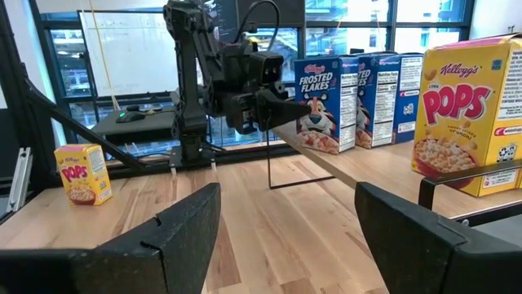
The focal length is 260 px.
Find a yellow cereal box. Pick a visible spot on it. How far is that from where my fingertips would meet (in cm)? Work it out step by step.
Where the fingertips would meet: pixel (291, 192), depth ≈ 10.9 cm
Yellow cereal box: pixel (80, 159), depth ≈ 52.2 cm
Ahead = object depth − fingertip depth = 52.2 − 10.9 = 41.3 cm
Right of the fingertips ≈ -38.1 cm
Down from the fingertips ≈ 0.6 cm
Total distance = √(ahead² + right² + down²) = √(41.3² + (-38.1)² + 0.6²) = 56.2 cm
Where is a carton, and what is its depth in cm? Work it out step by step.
Position in the image: (379, 64)
Edge pixels: (376, 146), (380, 53)
Size in the image = √((380 − 376)² + (146 − 53)²) = 93 px
Actual size ≈ 12.0 cm
Depth = focal length × actual size ÷ size in the image = 260 × 12.0 ÷ 93 = 33.5 cm
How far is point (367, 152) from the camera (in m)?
0.344
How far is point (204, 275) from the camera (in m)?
0.088
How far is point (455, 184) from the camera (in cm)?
23.2
